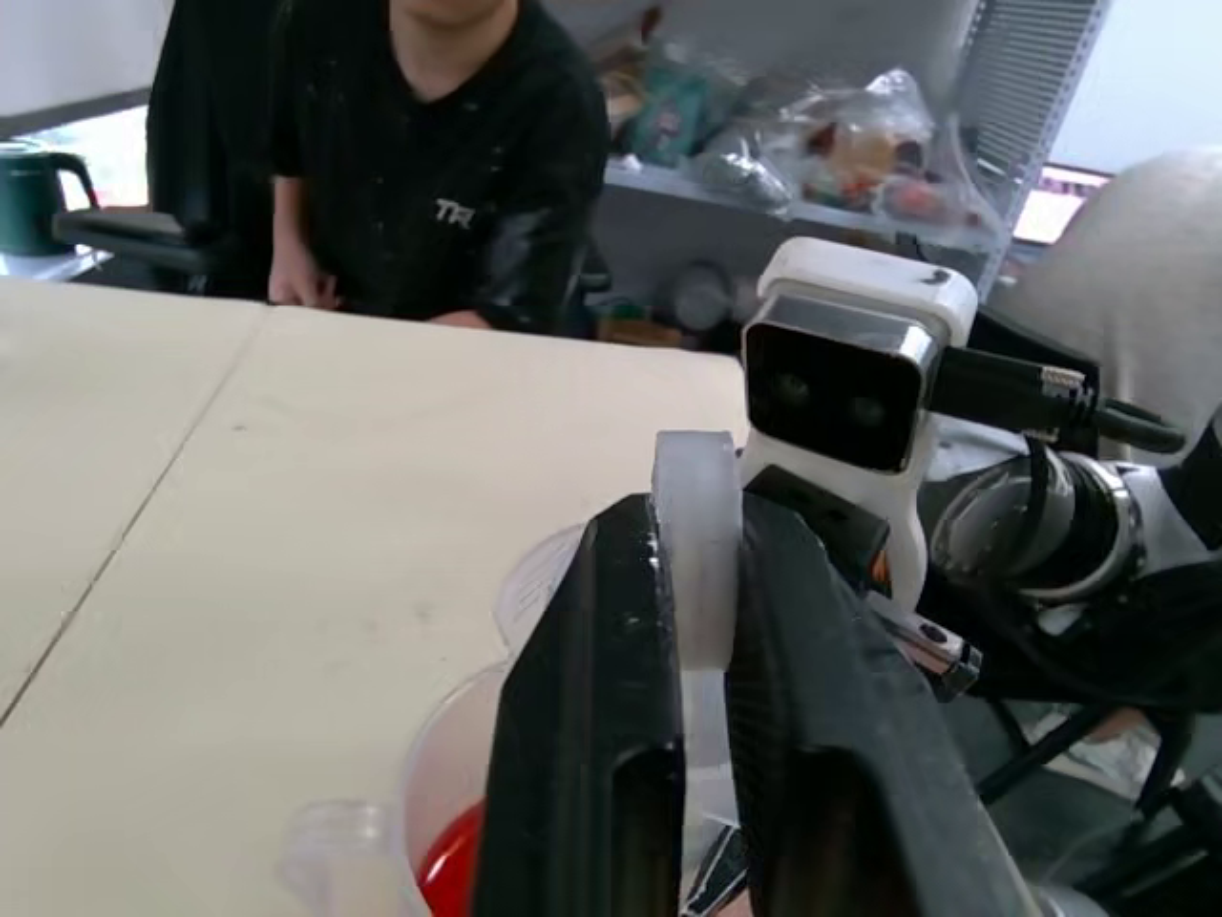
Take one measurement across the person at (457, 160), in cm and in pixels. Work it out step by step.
Real size ≈ 41.7 cm
Edges: (263, 143), (603, 173)
Size in pixels = √((603 - 263)² + (173 - 143)²) = 341 px
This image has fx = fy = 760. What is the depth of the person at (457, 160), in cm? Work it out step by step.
Depth = focal length · real size / size in pixels = 760 · 41.7 / 341 = 92.9 cm
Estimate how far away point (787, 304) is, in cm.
16.5
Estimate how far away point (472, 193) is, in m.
0.85
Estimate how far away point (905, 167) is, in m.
1.41
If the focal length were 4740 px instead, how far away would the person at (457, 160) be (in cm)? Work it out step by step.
Depth = focal length · real size / size in pixels = 4740 · 41.7 / 341 = 579.6 cm
